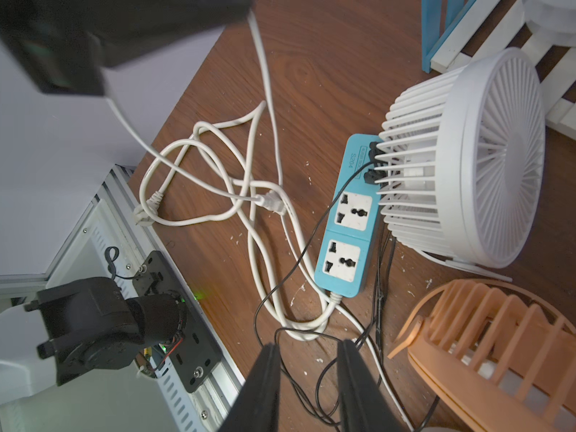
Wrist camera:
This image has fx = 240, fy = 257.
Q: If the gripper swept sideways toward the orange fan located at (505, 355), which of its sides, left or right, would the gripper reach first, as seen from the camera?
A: left
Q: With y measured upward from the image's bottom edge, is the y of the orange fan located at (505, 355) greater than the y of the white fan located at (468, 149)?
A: no
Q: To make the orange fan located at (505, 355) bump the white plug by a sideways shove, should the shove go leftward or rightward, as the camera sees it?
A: leftward
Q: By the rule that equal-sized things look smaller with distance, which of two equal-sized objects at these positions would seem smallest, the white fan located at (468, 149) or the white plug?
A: the white plug
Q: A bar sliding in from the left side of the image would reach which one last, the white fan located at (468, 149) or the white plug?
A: the white fan
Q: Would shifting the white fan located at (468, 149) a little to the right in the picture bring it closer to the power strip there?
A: no
